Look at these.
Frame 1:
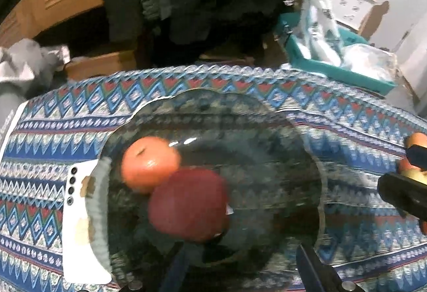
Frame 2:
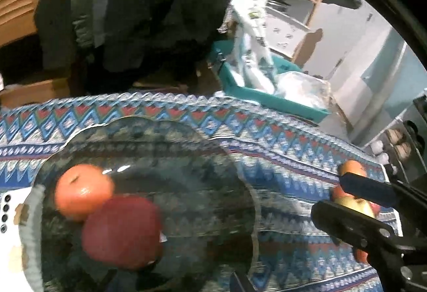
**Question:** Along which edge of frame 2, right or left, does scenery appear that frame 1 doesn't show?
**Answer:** right

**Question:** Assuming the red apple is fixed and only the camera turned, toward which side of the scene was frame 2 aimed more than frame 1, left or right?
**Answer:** right

